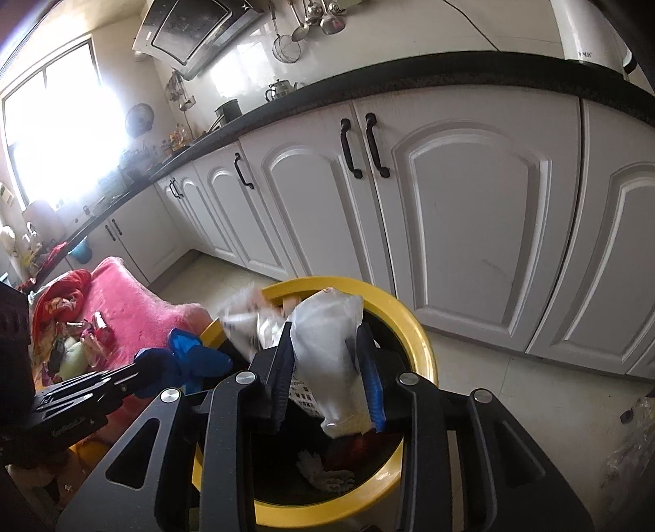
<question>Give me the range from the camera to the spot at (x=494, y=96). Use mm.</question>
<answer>Estimated at 233 millimetres.</answer>
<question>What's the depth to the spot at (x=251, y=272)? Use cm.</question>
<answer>Looks like 134.4 centimetres.</answer>
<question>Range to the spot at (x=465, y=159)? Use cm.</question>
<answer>Close to 33.4 centimetres.</answer>
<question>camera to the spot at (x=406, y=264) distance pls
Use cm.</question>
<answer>I'd estimate 57.3 centimetres.</answer>
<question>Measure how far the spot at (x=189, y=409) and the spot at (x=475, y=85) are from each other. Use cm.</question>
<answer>It's about 44.2 centimetres.</answer>
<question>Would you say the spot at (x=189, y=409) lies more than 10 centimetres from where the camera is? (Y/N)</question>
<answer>N.</answer>
